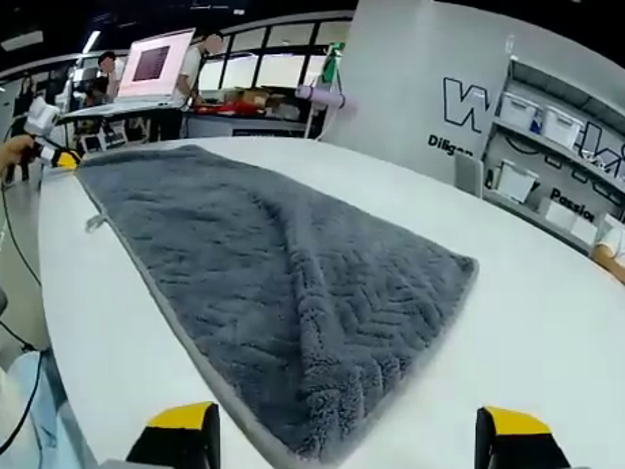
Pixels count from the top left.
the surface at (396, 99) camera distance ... 2.565 m
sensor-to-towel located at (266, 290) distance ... 0.220 m
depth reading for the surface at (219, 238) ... 0.280 m
